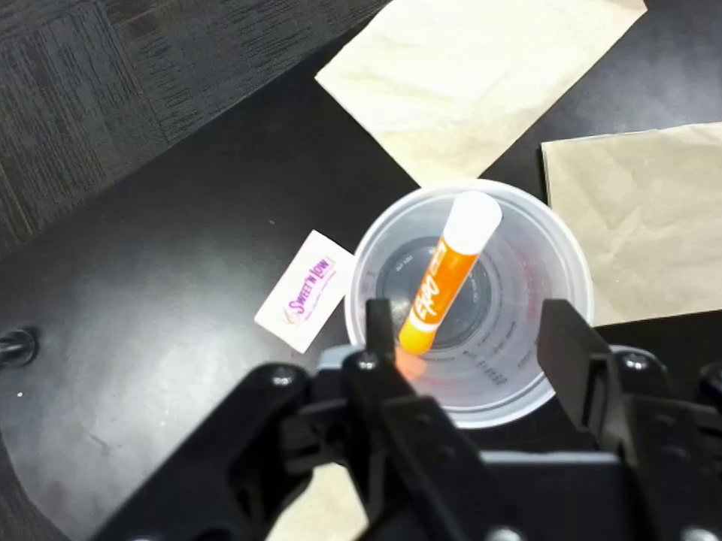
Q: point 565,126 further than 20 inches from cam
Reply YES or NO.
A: NO
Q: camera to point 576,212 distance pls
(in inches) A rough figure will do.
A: 12 inches
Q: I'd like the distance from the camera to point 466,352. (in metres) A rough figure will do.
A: 0.30 metres
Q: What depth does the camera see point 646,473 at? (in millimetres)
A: 82 millimetres
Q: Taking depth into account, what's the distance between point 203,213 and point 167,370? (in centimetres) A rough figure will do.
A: 9 centimetres
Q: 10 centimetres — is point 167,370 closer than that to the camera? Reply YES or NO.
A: NO
